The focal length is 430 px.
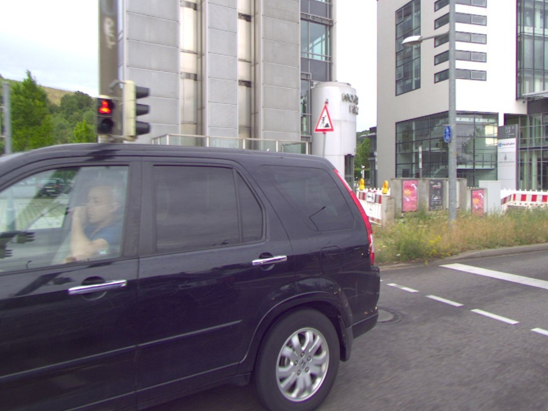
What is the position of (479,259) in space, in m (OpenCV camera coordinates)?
(3.89, 0.98, 8.26)

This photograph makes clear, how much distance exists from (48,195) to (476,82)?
150 feet

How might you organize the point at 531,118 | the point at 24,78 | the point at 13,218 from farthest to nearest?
the point at 531,118 → the point at 24,78 → the point at 13,218

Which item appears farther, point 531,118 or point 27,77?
point 531,118

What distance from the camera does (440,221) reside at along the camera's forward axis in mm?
10471

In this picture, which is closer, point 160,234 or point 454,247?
point 160,234

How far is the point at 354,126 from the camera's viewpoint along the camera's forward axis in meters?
25.2

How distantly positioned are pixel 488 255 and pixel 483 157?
131 ft

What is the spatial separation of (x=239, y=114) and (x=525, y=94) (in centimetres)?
3351

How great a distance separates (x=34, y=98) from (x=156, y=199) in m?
33.0

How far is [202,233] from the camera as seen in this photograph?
392 cm

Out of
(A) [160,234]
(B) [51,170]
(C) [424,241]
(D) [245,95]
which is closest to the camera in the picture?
(B) [51,170]

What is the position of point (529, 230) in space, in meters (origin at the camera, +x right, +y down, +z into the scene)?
(6.18, 0.58, 10.48)

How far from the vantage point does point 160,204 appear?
234 cm

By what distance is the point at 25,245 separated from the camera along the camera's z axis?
10.6 feet

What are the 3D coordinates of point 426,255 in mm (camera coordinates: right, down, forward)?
(2902, 906, 8271)

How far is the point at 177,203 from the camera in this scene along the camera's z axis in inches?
92.8

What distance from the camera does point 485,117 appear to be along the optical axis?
42.2 m

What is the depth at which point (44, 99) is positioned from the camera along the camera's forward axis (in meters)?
30.4

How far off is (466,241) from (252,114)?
15.4 meters

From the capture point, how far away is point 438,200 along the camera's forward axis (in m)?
12.8

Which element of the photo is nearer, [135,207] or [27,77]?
[135,207]

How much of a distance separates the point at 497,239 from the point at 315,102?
16904mm
